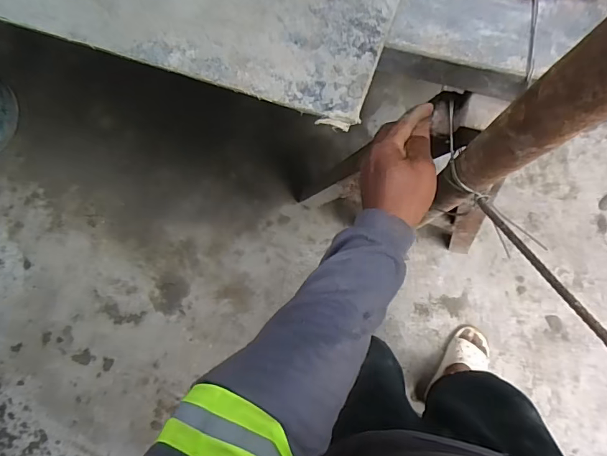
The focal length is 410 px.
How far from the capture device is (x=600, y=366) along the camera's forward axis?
3.995 feet

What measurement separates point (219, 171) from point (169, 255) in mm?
324

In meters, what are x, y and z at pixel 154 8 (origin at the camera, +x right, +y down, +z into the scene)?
(-0.154, -0.225, 0.415)

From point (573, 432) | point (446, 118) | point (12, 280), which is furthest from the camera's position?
point (12, 280)

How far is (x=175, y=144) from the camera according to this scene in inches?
52.81

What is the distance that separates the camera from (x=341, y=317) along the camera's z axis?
1.134 feet

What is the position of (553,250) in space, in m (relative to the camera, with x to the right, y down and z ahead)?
(0.679, 0.063, 1.215)

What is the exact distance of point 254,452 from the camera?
284 millimetres

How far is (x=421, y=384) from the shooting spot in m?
1.240

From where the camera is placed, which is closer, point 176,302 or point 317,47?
point 317,47

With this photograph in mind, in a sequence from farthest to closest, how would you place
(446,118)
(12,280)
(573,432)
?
(12,280) > (573,432) > (446,118)

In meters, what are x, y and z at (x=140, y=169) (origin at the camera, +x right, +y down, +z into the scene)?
(-0.553, -0.197, 1.352)

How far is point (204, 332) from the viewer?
4.410ft

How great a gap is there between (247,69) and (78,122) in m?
1.208

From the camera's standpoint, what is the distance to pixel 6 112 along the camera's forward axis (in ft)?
4.425

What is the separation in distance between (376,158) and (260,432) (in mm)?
257

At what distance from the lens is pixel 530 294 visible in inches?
49.19

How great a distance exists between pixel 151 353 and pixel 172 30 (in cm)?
115.6

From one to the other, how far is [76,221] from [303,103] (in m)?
1.245

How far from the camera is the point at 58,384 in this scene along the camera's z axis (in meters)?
1.309

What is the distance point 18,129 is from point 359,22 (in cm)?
145.1

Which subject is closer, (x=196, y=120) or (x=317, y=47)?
(x=317, y=47)

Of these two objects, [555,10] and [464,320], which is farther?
[464,320]
